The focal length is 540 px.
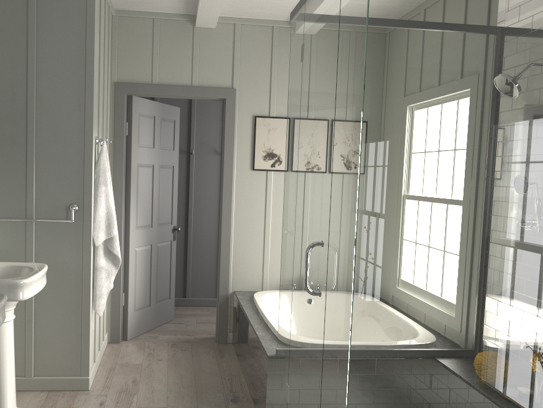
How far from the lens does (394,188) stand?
6.15 ft

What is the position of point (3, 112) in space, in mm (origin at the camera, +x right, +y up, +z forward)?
(-1699, 581, 3343)

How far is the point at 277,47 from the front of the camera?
465 cm

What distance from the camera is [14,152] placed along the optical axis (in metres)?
3.37

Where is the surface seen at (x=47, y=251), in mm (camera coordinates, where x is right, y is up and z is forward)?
(-1458, -307, 3441)

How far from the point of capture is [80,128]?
344 cm

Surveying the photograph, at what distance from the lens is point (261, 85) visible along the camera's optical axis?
466cm

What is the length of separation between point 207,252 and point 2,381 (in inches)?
127

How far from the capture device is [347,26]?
203cm

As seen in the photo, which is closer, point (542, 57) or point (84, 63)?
point (542, 57)

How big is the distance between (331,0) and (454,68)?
63cm

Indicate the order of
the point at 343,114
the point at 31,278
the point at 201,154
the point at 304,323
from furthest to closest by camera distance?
the point at 201,154, the point at 31,278, the point at 304,323, the point at 343,114

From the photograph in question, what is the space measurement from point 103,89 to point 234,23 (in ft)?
4.30

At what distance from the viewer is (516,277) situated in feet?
6.48

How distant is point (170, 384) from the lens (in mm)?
3731

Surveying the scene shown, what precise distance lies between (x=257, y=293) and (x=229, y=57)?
1.99 metres

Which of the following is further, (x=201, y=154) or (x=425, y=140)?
(x=201, y=154)

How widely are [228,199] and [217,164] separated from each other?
1367mm

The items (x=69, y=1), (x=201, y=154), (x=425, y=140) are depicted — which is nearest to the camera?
(x=425, y=140)

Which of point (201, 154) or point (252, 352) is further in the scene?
point (201, 154)

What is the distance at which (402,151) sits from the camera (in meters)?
1.87

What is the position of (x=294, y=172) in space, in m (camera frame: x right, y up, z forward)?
(0.12, 0.16, 2.79)

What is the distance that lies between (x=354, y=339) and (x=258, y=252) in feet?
9.46
